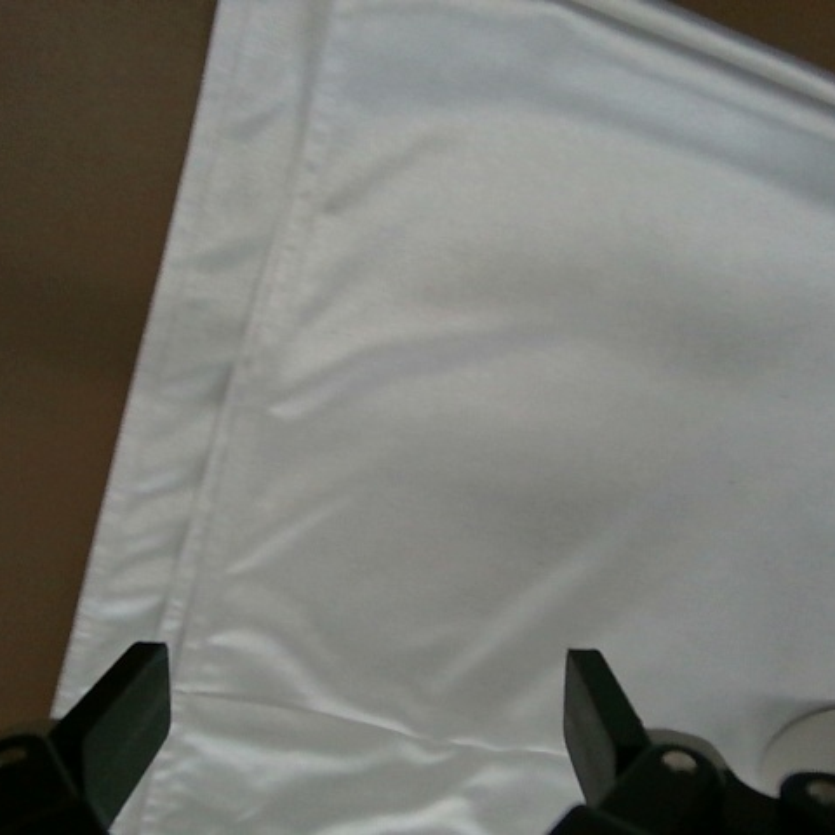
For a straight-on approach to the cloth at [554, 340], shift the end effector 7.4 cm to the right and 8.8 cm up.
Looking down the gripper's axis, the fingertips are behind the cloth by 14.7 cm.
